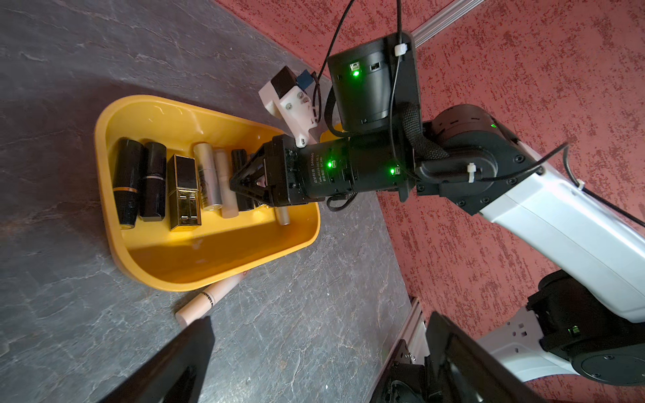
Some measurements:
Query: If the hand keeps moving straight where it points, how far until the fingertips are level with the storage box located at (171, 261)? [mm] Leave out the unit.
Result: 118
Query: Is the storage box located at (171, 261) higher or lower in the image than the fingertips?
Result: higher
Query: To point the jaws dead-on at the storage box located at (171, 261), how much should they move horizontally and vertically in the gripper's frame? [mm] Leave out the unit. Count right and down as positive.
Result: -152, 69
